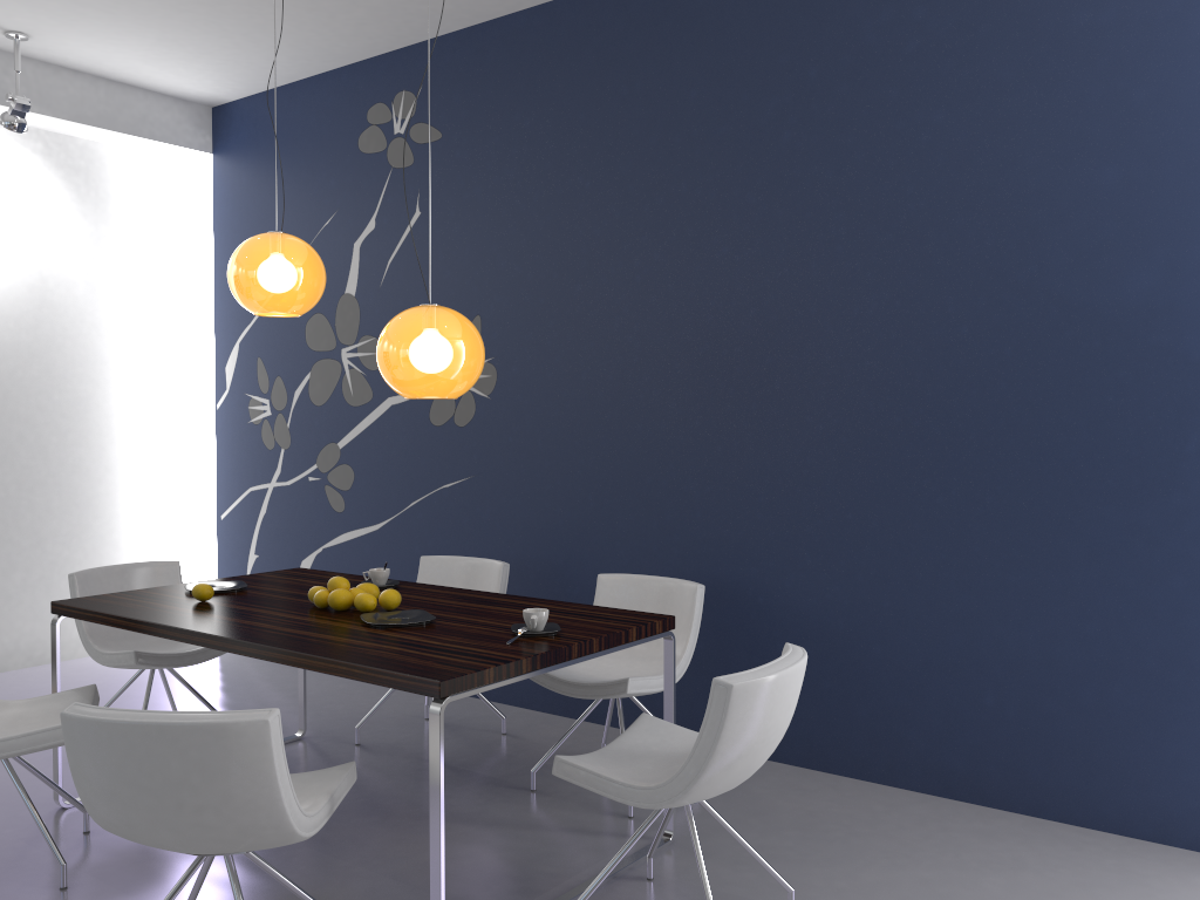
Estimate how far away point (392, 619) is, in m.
3.461
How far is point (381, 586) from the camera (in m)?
4.197
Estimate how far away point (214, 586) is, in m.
4.136
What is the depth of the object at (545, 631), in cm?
327.9
